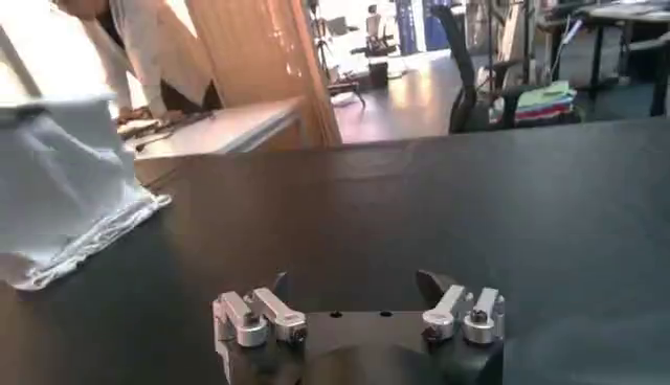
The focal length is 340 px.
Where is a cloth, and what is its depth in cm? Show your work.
Pixel: (165, 57)
Opposite edges: (105, 71), (193, 35)
Apparent size = √((193 - 105)² + (71 - 35)²) = 95 px
True size ≈ 46.3 cm
Depth = focal length · true size / apparent size = 340 · 46.3 / 95 = 165.7 cm
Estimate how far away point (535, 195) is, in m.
0.39
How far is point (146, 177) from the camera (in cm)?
81.9
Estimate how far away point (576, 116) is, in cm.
139.2
